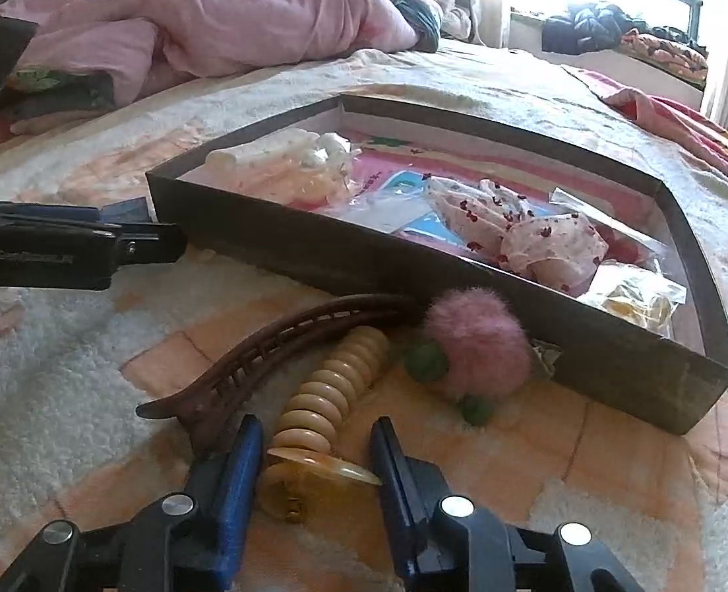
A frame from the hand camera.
Distance of the ridged clip located at (330, 398) from camera < 30 centimeters?
Yes.
Distance of the spot at (566, 279) from camera < 25 centimeters?
Yes.
Distance of the pompom located at (479, 346) from camera < 20 centimeters?
Yes.
Distance of the spot at (521, 199) from camera < 40 centimeters?
Yes.
